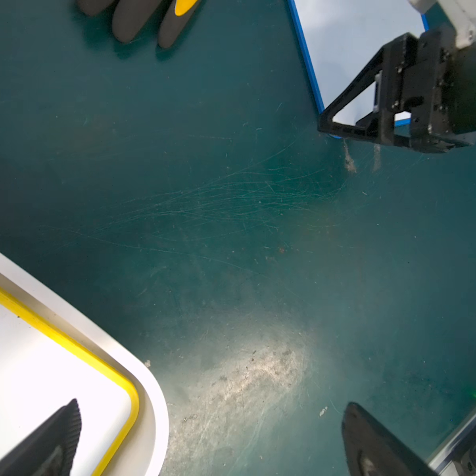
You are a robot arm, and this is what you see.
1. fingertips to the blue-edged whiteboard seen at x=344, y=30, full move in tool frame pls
right 0.161 metres, up 0.163 metres and forward 0.332 metres
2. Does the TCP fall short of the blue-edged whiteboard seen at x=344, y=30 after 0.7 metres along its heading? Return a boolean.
false
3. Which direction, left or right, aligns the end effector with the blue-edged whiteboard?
right
